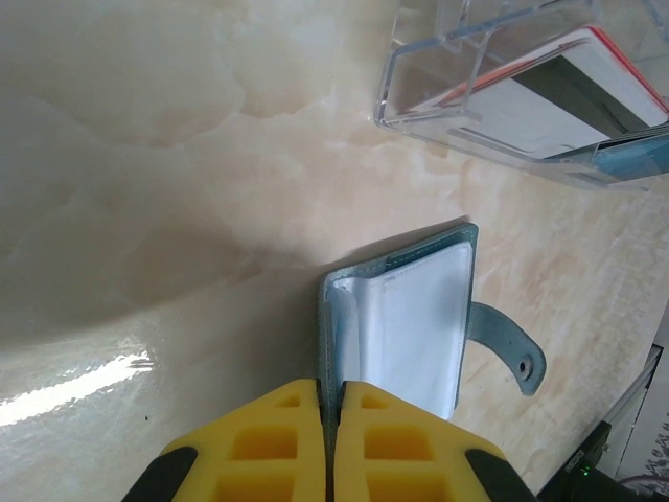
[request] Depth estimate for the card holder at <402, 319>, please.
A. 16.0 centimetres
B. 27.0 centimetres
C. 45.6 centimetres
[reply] A
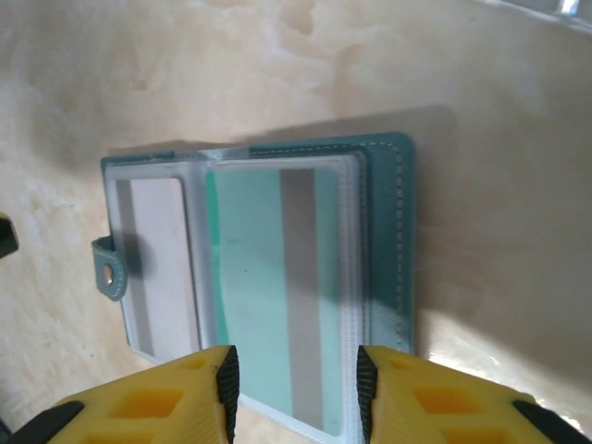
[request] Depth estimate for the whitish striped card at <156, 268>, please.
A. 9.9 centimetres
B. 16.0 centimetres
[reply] B
